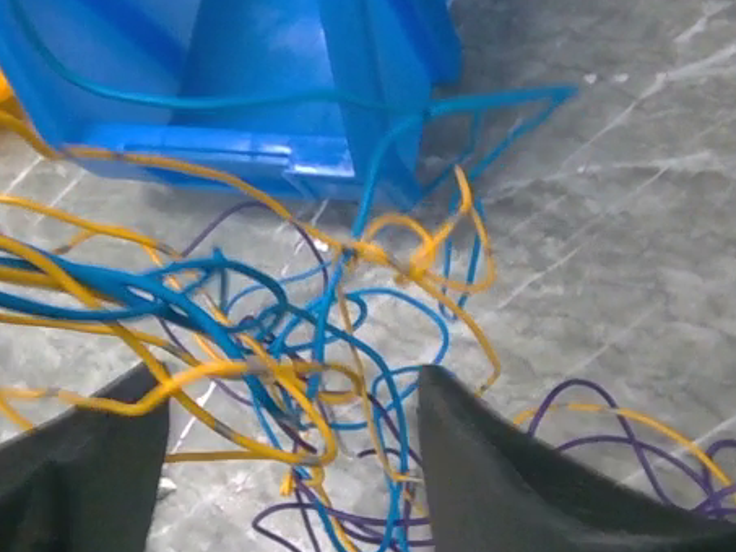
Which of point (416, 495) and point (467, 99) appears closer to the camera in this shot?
point (416, 495)

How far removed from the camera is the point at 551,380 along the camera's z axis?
253 mm

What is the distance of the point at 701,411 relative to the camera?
235 mm

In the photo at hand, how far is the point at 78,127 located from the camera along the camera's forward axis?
0.28 m

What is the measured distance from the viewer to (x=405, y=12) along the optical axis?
0.755 ft

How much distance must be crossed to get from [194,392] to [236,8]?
181 millimetres

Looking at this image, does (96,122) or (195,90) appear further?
(195,90)

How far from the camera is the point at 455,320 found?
0.884 ft

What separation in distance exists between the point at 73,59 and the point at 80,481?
23.0 cm

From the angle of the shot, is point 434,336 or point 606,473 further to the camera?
point 434,336

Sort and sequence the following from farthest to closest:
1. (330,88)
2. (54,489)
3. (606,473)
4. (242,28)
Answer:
(242,28) → (330,88) → (606,473) → (54,489)

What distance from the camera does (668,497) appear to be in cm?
23.3

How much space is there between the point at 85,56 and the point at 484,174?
0.547 ft

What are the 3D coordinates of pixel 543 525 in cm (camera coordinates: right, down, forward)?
(1.6, 2.4, 6.7)

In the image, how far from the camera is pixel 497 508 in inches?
3.21

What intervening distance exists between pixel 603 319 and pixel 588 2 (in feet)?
0.41

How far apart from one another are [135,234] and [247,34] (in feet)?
0.35

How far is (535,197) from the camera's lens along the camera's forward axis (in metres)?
0.27

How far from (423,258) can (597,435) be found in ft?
0.30

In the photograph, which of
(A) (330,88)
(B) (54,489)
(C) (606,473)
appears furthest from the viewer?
(A) (330,88)

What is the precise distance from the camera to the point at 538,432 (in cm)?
25.1

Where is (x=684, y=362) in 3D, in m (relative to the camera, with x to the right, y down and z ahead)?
(0.105, 0.029, 0.240)

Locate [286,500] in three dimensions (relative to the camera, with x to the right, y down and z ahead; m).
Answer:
(-0.033, 0.089, 0.277)
